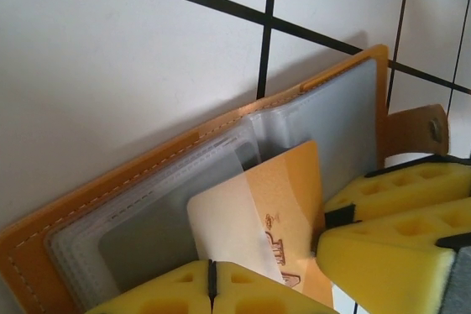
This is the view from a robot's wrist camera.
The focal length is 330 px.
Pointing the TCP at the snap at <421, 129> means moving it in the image up.
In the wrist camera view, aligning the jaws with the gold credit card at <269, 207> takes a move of 1.8 cm right and 1.1 cm up.
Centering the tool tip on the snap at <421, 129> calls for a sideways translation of 9.8 cm right.
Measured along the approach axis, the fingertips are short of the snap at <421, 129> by 7.5 cm.
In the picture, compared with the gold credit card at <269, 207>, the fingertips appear lower.
